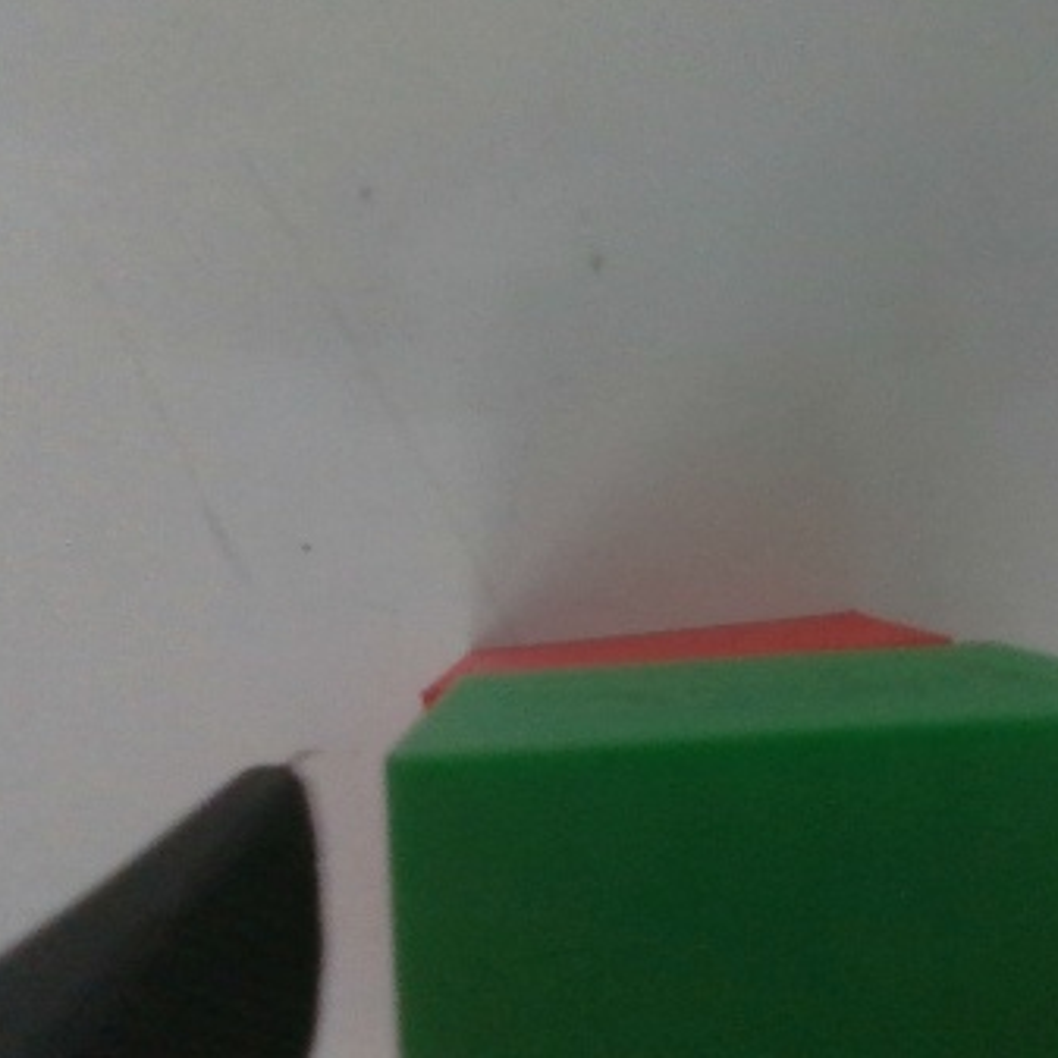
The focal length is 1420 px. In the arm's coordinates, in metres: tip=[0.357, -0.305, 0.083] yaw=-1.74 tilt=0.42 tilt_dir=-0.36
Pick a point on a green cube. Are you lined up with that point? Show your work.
Green cube: at (805, 855)
Going straight down, the gripper lands at: (754, 841)
Offset right in the picture ~ -0.001 m
Offset up in the picture ~ 0.006 m
Picture right, in the arm's axes = (cos(yaw), sin(yaw)) = (cos(-1.74), sin(-1.74)) = (-0.168, -0.986)
Picture up, in the arm's axes = (-sin(yaw), cos(yaw)) = (0.986, -0.168)
Move = offset right * picture right + offset up * picture up = -0.001 * (-0.168, -0.986) + 0.006 * (0.986, -0.168) = (0.006, 0.000) m
New position = tip + move = (0.357, -0.305) + (0.006, 0.000) = (0.363, -0.305) m
Distance to move = sqrt(0.006**2 + 0.000**2) = 0.006 m
Lined up (within 0.02 m)? 0.006 < 0.02, so yes
